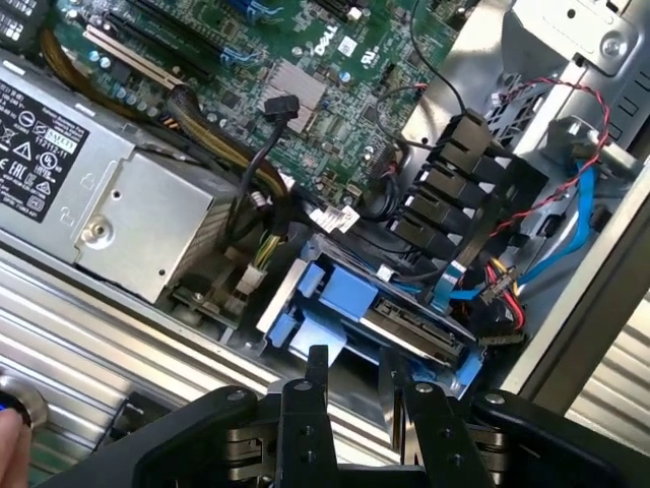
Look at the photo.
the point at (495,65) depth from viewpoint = 14.0 inches.
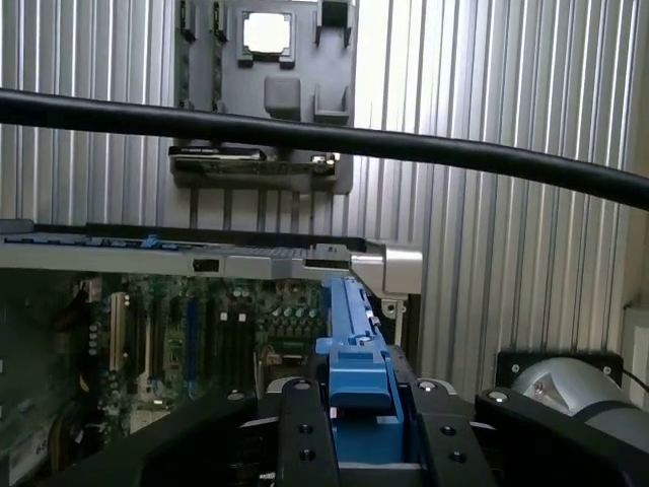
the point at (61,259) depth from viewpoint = 11.7 inches.
